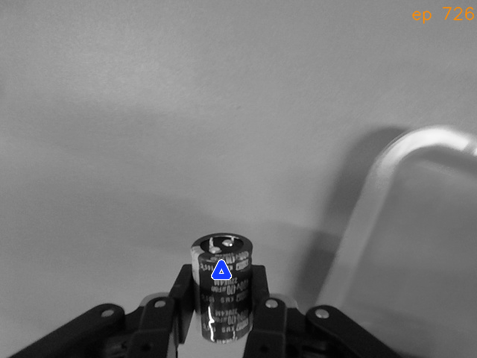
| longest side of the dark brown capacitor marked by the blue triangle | 2 inches |
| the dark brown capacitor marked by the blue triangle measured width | 1 inch |
